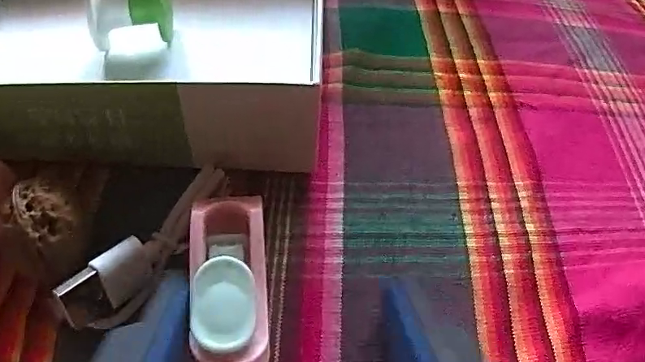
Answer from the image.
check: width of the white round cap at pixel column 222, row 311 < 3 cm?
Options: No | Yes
Yes
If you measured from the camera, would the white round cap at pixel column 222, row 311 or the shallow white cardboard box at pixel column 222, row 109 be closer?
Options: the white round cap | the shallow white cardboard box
the white round cap
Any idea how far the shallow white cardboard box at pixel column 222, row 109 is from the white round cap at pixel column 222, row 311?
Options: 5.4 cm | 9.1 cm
5.4 cm
